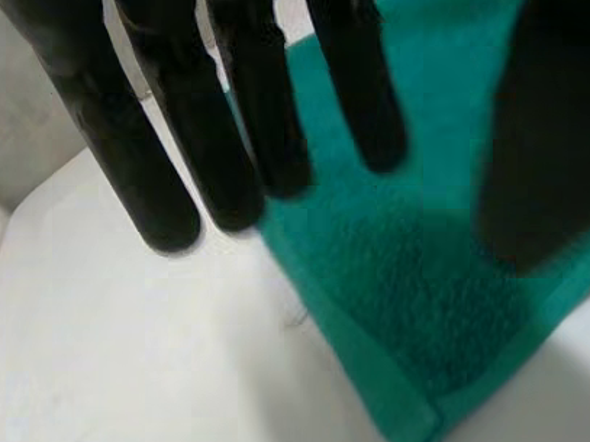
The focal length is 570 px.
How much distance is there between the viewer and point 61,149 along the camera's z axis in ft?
2.416

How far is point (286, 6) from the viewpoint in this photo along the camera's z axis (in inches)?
27.35

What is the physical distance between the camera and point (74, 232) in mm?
541

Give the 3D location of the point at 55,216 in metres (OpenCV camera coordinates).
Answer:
(-0.243, -0.004, 0.596)

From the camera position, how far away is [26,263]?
566 mm

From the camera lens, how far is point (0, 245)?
2.197 ft

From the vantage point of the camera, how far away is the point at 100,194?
561mm

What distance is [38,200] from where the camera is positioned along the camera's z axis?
2.304ft

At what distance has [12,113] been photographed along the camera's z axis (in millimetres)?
705

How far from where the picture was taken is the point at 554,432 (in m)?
0.173
